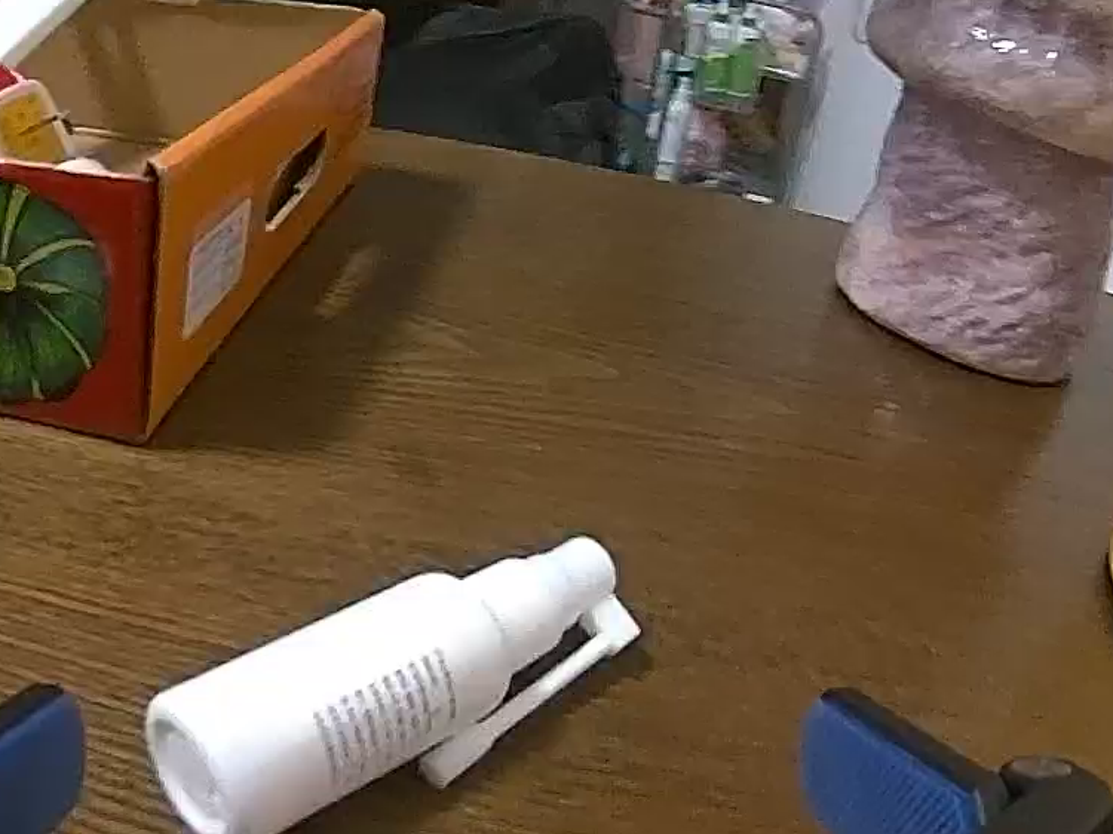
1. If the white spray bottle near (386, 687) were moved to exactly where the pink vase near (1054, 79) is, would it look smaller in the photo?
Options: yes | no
yes
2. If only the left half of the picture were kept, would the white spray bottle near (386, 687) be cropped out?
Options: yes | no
no
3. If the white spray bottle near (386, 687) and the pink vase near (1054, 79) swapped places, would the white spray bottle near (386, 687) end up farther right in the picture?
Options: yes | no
yes
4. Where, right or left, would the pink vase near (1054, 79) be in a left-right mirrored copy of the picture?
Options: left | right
left
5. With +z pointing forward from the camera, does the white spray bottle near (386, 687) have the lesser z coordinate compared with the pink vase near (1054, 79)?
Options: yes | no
yes
